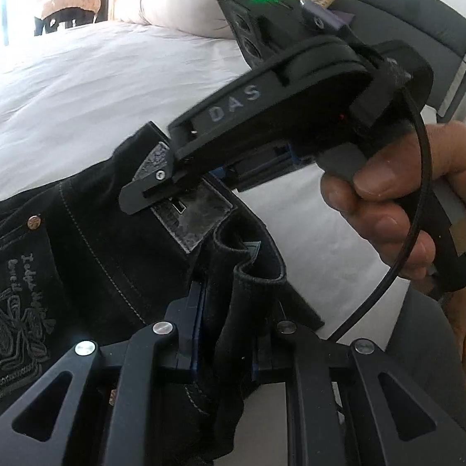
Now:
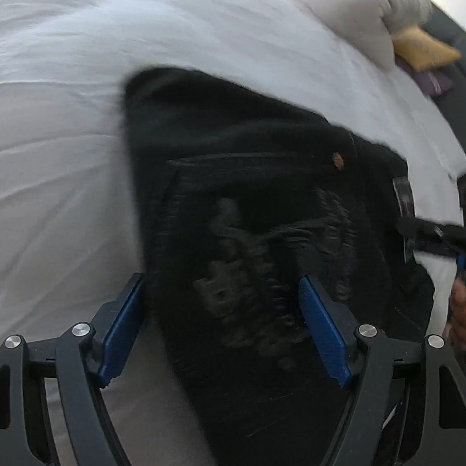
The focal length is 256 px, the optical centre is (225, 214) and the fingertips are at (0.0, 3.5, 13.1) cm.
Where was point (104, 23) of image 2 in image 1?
out of view
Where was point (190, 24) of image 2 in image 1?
[18, 144]
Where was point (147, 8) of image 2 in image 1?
out of view
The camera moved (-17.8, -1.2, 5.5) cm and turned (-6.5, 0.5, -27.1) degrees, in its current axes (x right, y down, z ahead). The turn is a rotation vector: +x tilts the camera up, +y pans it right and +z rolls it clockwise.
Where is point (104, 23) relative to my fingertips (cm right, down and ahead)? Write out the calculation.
Same point in image 1: out of view, so can't triangulate
Depth by eye: about 14.2 cm
Right of the camera: about -9.6 cm
Down from the camera: about -15.0 cm
From the fingertips = (right, down, depth) - fingertips = (-9.6, -15.0, 14.2) - (0.0, 3.5, 13.1) = (-9.6, -18.5, 1.1) cm
Would closing now pinch that exact spot? no
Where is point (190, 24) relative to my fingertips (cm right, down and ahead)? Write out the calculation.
Same point in image 1: (18, 144)
Lens distortion: too large to triangulate
Depth by eye: about 19.4 cm
Right of the camera: about -3.4 cm
Down from the camera: about -18.2 cm
From the fingertips = (right, down, depth) - fingertips = (-3.4, -18.2, 19.4) - (0.0, 3.5, 13.1) = (-3.4, -21.7, 6.3) cm
Would closing now pinch that exact spot? no
